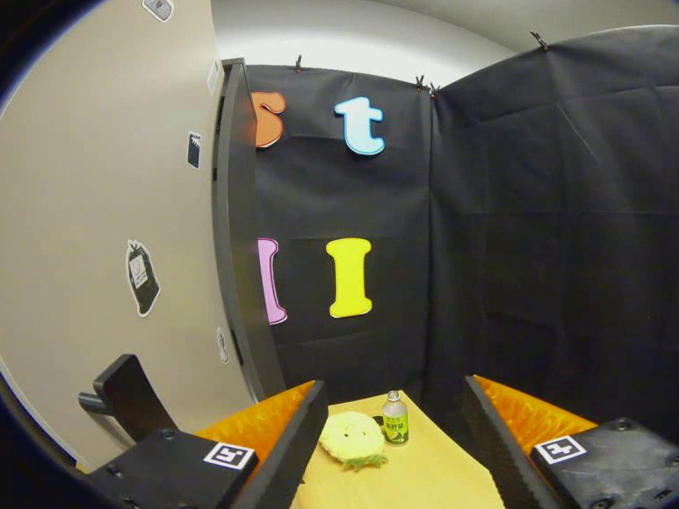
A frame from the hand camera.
Looking at this photo, what's the depth of the small green-labelled bottle near [395, 418]? Answer in a sentence.
Along the camera's viewing axis, the small green-labelled bottle near [395, 418] is 59.0 cm out.
Which one's nearer, point [496, 307] or point [560, 317]? Answer in a sentence.
Of point [496, 307] and point [560, 317], the shallower in depth is point [560, 317].
The green fringe near [362, 462] is how far from the camera? Answer in a sentence.
The distance between the camera and the green fringe near [362, 462] comes out to 52.0 cm.
Distance of point [544, 314] from the lens? Tell me briefly.
Point [544, 314] appears at a camera distance of 69.5 cm.
What distance separates point [317, 331] from the camera? Tell me briefly.
From the lens, point [317, 331] is about 103.0 cm away.
What's the camera depth reading for point [325, 368]? Tell me briefly.
Point [325, 368] sits 105.0 cm from the camera.
what is distance of point [402, 361] to the camera
Tell me briefly.
The distance between the lens and point [402, 361] is 115.5 cm.
